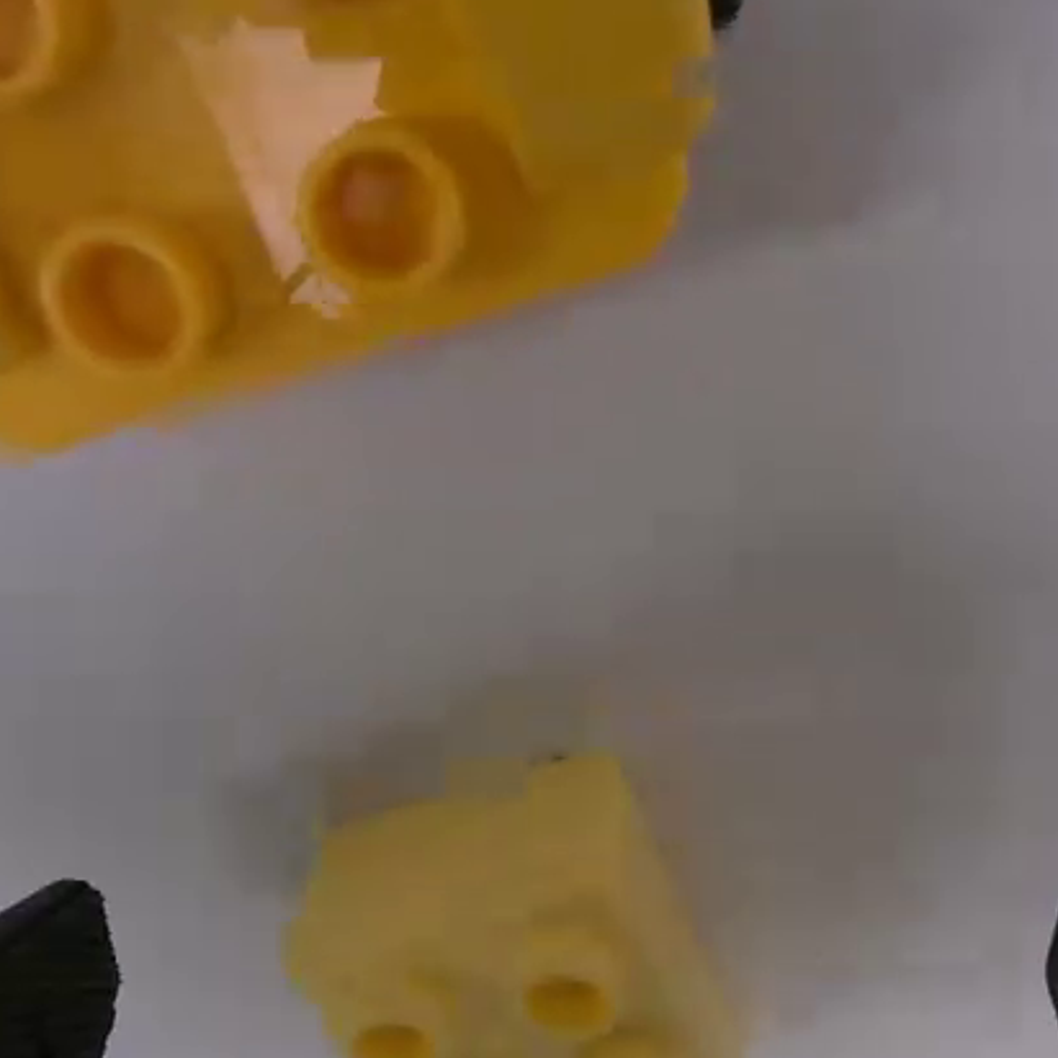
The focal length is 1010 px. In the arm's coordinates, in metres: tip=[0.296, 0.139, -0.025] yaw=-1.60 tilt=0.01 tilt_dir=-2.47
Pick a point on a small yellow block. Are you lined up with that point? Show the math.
Small yellow block: at (531, 976)
Going straight down, the gripper lands at: (579, 932)
Error right in the picture ≈ -0.004 m
Error up in the picture ≈ 0.001 m
Picture right, in the arm's axes = (cos(yaw), sin(yaw)) = (cos(-1.60), sin(-1.60)) = (-0.029, -1.000)
Picture up, in the arm's axes = (-sin(yaw), cos(yaw)) = (1.000, -0.029)
Move = error right × picture right + error up × picture up = -0.004 × (-0.029, -1.000) + 0.001 × (1.000, -0.029) = (0.001, 0.004) m
Goal = tip + move = (0.296, 0.139) + (0.001, 0.004) = (0.297, 0.143) m
Length of the move = √(0.001² + 0.004²) = 0.004 m
Lined up (within 0.02 m)? 0.004 < 0.02, so yes
